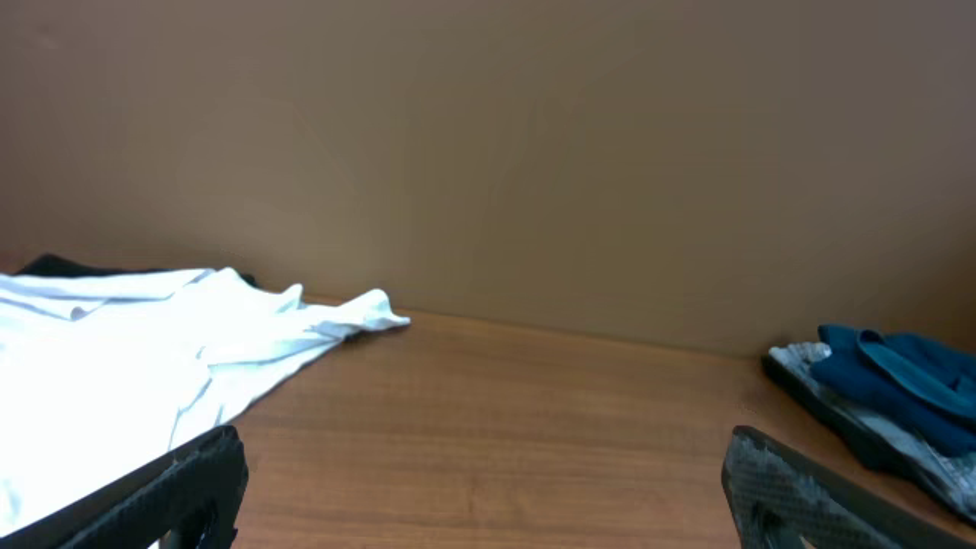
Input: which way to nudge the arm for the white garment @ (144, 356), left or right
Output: Left.
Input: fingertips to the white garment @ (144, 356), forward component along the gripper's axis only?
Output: 26.9 cm.
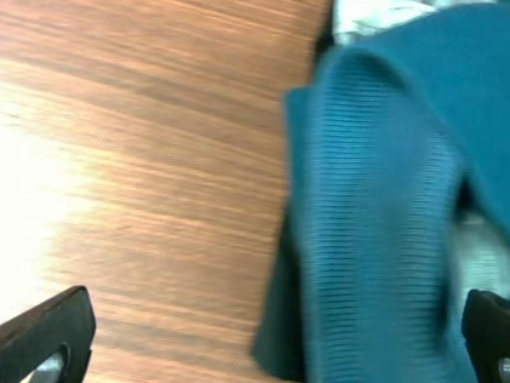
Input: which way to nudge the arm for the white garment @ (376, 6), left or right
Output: Right.
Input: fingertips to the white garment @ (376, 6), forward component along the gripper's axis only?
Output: 15.4 cm.
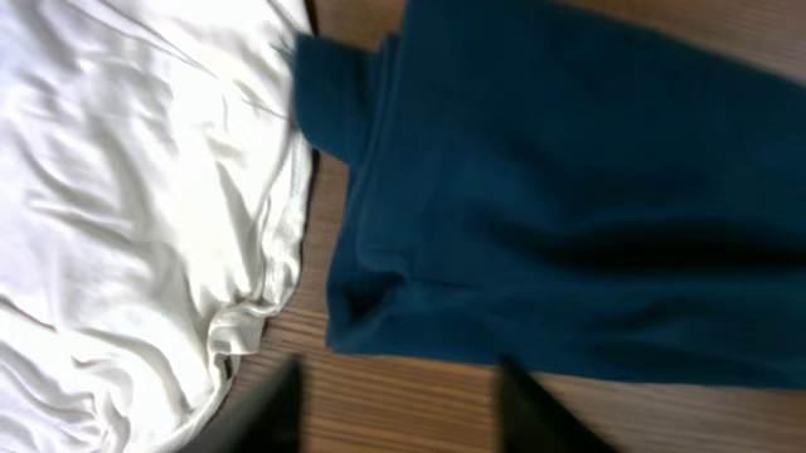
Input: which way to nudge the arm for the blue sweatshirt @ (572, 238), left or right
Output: Right.
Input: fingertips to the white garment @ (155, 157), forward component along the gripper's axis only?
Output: 8.7 cm.
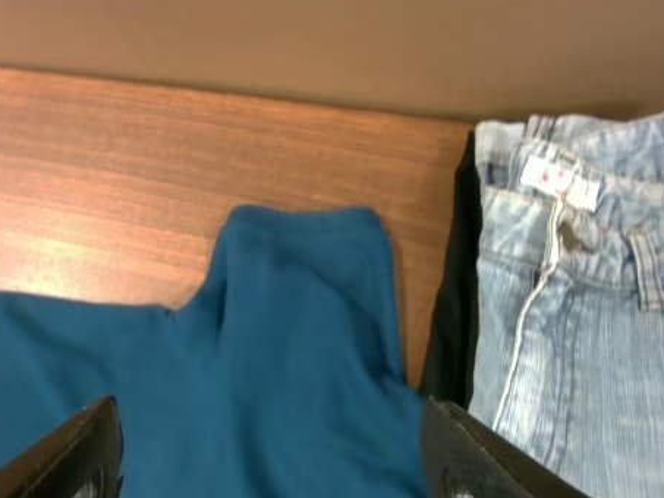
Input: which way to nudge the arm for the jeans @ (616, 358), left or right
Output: Right.
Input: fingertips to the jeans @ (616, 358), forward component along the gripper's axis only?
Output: 13.3 cm.
